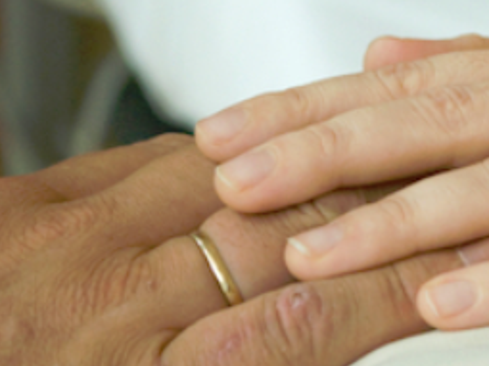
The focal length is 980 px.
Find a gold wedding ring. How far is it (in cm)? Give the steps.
Position in the image: (217, 269)
Edges: (198, 232), (238, 303)
Apparent size = sqrt((238 - 198)^2 + (303 - 232)^2) = 81 px
True size ≈ 2.0 cm
Depth = focal length * true size / apparent size = 980 * 2.0 / 81 = 24.2 cm
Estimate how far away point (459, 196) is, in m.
0.242
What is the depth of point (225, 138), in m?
0.251
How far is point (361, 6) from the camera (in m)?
0.353
